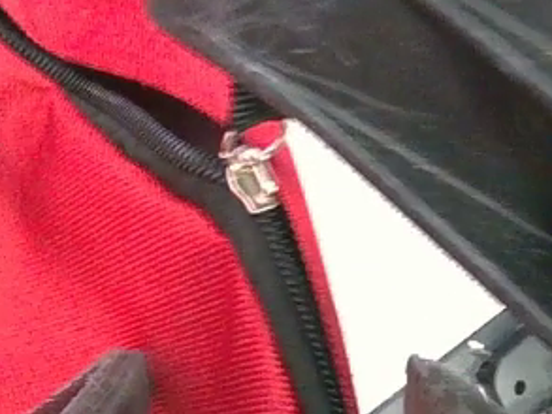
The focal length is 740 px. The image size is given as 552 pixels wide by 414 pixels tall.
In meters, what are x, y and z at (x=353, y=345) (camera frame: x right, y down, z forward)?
(0.027, 0.049, 0.259)

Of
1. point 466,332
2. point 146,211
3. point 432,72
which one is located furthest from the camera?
point 466,332

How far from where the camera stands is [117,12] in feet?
0.579

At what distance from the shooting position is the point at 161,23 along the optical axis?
0.351ft

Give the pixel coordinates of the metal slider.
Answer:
[253, 175]

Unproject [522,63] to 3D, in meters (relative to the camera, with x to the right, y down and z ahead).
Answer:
(0.028, -0.016, 0.086)

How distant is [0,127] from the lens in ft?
0.592

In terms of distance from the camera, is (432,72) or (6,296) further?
(6,296)

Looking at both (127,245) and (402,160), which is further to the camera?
(127,245)

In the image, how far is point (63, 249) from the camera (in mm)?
174

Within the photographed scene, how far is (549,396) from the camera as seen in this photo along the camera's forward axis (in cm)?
29.0

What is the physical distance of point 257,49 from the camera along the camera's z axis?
0.335 ft

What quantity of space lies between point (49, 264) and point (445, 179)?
0.110 m

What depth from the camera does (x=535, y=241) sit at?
3.75 inches

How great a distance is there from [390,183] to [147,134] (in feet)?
0.278

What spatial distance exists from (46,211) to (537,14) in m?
0.126

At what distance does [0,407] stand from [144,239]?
5.2cm

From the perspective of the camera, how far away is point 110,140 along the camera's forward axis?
17.3 centimetres
